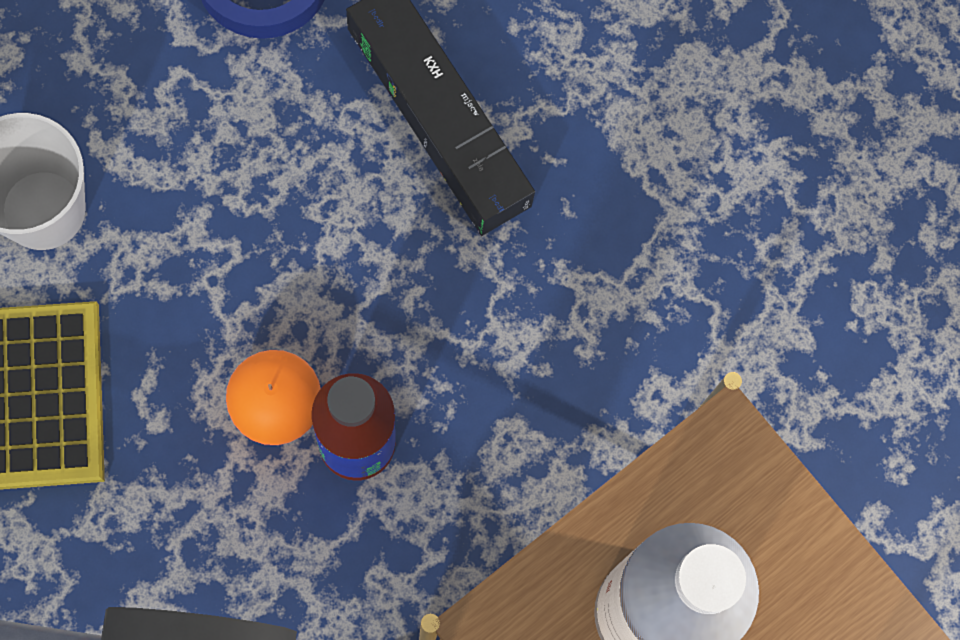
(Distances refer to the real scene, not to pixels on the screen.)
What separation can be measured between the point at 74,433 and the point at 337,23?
36.8cm

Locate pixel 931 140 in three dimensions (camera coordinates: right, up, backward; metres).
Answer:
(0.343, 0.136, -1.372)

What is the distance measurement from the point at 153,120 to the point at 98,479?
27.4cm

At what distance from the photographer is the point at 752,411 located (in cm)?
102.8

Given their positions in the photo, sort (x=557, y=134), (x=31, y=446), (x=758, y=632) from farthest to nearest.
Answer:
1. (x=557, y=134)
2. (x=31, y=446)
3. (x=758, y=632)

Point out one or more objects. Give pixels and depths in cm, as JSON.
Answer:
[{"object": "bottle", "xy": [679, 588], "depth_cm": 80.9}, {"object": "box", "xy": [441, 111], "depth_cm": 131.8}]

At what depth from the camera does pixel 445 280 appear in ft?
4.362

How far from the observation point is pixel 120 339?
130.9cm

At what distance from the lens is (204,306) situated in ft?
4.322

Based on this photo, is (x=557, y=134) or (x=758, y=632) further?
(x=557, y=134)

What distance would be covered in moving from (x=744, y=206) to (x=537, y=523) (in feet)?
0.938

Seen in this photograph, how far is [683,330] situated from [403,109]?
0.265 meters

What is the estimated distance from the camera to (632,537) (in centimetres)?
100.8

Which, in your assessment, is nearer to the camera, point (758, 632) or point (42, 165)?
point (758, 632)

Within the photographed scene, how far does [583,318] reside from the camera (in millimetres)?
1327

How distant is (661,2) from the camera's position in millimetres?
1389

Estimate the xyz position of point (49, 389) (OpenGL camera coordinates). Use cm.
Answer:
(-30.6, -4.9, -128.1)

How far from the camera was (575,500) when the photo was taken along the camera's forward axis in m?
1.295
